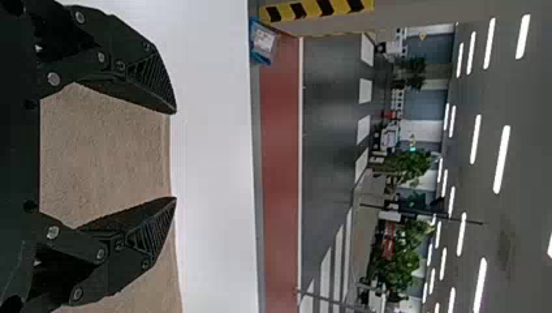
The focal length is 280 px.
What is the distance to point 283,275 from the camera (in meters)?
3.16

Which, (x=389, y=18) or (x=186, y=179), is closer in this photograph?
(x=186, y=179)

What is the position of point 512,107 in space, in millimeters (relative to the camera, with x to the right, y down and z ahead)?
(4254, -860, 5026)

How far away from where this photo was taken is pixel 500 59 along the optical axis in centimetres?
599.9

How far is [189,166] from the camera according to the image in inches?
15.14

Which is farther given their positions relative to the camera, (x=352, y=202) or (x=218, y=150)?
(x=352, y=202)

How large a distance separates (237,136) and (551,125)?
15.561 ft

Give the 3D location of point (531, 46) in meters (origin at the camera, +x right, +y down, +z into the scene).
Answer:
(4.079, -1.739, 4.461)

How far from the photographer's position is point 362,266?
900.7cm

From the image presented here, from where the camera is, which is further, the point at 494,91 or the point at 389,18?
the point at 494,91

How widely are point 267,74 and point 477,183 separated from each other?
6891mm

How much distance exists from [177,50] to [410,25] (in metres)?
2.39

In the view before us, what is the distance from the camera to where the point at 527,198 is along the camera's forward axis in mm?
4045

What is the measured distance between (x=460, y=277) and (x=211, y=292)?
9.27 metres

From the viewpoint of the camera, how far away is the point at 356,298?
26.064 feet

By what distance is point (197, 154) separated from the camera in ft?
1.30

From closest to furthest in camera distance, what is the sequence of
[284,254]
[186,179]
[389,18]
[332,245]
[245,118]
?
[186,179] → [245,118] → [389,18] → [284,254] → [332,245]

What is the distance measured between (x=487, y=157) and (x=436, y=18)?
558.7 centimetres

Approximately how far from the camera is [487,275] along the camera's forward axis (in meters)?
5.43

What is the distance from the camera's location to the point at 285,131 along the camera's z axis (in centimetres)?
284.6

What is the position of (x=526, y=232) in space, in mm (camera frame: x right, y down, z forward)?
(3595, 1111, 4007)

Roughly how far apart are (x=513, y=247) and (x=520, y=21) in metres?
4.04

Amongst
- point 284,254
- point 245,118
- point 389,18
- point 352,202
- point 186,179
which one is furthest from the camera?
point 352,202
